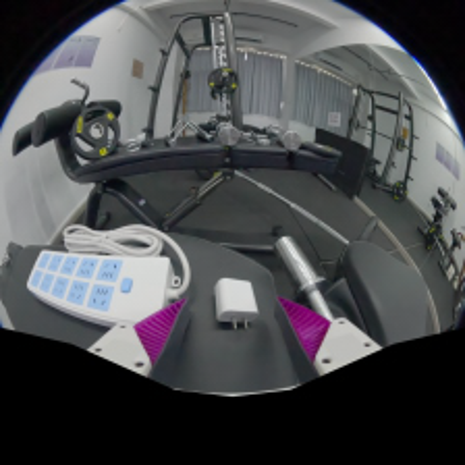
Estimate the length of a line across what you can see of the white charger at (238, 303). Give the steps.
True size ≈ 4.2 cm
Opposite edges: (215, 305), (255, 302)
Size in the image = √((255 − 215)² + (305 − 302)²) = 40 px
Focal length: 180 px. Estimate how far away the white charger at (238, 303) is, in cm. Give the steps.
Depth = focal length × true size ÷ size in the image = 180 × 4.2 ÷ 40 = 18.9 cm
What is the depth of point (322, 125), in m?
3.722
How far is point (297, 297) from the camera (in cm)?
29.4
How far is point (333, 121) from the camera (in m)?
1.910
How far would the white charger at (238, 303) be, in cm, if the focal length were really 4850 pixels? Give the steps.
Depth = focal length × true size ÷ size in the image = 4850 × 4.2 ÷ 40 = 509.2 cm
